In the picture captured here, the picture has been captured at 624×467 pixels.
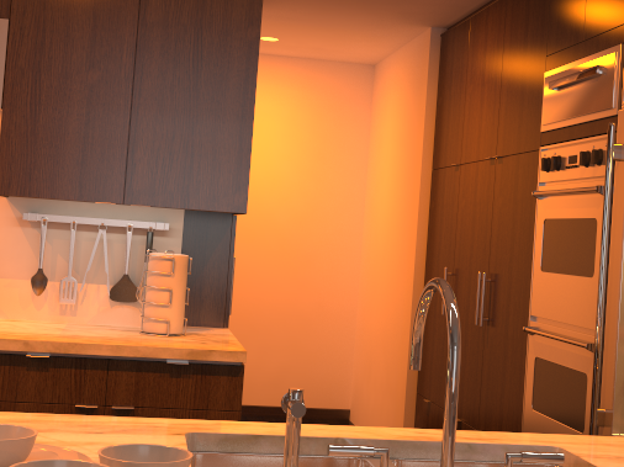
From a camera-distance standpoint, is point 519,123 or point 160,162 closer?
point 160,162

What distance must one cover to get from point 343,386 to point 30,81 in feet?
15.0

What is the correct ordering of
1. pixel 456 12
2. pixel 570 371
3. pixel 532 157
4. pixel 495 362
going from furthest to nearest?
pixel 456 12
pixel 495 362
pixel 532 157
pixel 570 371

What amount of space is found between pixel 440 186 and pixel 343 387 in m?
2.33

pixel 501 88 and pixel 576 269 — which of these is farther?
pixel 501 88

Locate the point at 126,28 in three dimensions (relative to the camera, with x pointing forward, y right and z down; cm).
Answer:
(393, -67, -74)

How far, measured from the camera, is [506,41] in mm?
5173

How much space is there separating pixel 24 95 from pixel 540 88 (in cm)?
215

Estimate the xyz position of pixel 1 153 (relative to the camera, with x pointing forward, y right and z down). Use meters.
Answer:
(3.87, -1.09, -0.28)

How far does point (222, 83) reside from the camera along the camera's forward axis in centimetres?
398

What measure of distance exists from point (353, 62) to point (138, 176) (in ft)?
13.8

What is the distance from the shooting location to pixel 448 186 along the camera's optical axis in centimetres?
601

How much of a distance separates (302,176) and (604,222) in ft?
14.1

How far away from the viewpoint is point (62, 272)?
420 cm

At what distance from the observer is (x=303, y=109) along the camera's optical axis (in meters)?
7.90

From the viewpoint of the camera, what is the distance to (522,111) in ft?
16.0

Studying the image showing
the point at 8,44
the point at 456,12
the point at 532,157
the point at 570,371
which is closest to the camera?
the point at 8,44

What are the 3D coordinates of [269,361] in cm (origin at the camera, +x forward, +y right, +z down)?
(788, -30, 92)

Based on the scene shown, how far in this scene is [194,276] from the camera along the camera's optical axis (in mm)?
4406

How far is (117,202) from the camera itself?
3930 mm

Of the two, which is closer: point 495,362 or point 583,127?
point 583,127

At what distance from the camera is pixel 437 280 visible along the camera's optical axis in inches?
71.4

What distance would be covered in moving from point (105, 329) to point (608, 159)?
6.24ft
